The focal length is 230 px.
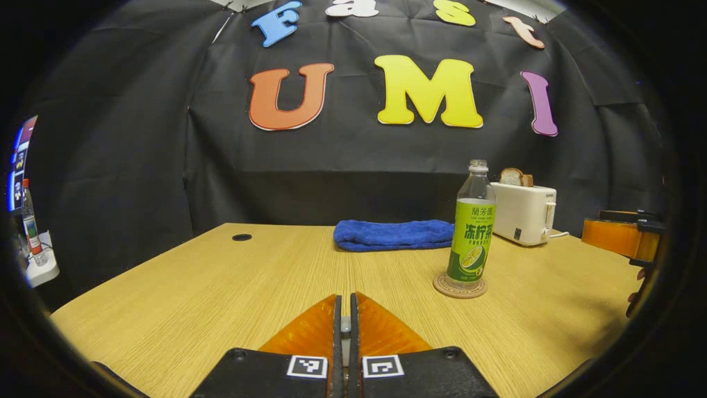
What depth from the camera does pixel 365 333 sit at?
0.318ft

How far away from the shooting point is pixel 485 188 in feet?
0.872

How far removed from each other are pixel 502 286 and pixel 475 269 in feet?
0.252

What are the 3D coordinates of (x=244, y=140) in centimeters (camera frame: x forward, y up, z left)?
(70.3, 24.1, 38.6)

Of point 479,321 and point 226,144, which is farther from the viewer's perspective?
point 226,144

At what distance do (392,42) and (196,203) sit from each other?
103.1cm

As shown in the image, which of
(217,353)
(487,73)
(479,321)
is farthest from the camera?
(487,73)

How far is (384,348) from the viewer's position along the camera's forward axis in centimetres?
8.1

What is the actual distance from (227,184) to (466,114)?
880 millimetres

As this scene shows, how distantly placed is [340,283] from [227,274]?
201 mm

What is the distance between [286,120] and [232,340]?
2.350 feet

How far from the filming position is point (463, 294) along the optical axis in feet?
0.857

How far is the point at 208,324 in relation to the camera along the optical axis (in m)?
0.179

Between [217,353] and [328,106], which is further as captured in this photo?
[328,106]

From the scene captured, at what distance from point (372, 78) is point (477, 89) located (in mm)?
368

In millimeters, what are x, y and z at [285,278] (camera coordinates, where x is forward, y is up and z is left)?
(331, -149, 112)

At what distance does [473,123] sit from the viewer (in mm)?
612

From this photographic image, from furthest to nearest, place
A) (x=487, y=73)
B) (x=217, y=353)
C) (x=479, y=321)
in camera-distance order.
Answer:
(x=487, y=73)
(x=479, y=321)
(x=217, y=353)

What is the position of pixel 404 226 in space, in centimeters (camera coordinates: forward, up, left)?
(57.3, -8.1, -13.6)

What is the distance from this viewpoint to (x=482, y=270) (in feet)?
0.903

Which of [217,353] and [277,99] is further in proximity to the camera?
[277,99]

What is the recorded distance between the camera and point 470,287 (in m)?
0.274

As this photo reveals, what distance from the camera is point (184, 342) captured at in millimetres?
133
